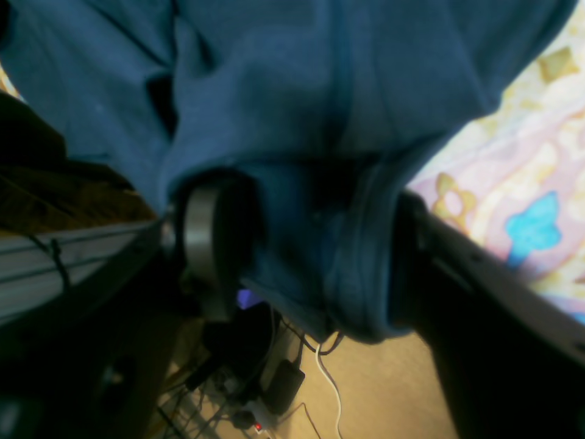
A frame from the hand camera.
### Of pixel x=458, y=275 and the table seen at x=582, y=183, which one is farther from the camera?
table seen at x=582, y=183

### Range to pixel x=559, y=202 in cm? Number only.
9.5

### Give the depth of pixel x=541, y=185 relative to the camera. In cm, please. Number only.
9.7

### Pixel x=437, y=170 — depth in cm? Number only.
10.5

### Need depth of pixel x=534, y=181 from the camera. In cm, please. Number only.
9.8

